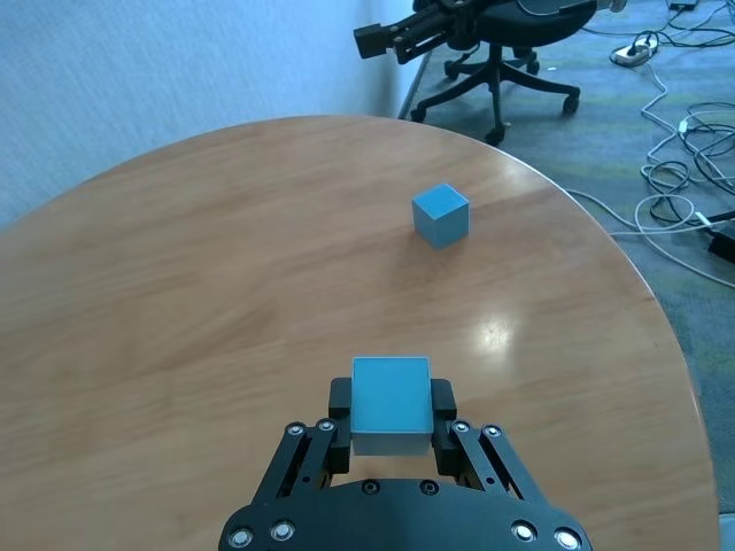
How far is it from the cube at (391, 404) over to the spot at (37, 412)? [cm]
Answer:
26.6 cm
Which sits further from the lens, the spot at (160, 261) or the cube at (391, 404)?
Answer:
The spot at (160, 261)
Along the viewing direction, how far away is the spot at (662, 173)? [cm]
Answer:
142.2 cm
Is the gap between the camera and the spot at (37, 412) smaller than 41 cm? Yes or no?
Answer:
Yes
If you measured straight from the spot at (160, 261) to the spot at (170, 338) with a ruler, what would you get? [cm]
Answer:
8.7 cm
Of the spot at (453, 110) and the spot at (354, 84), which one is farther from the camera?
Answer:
The spot at (453, 110)
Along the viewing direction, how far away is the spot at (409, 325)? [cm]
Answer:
29.3 cm
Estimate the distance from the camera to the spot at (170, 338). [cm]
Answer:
32.0 cm
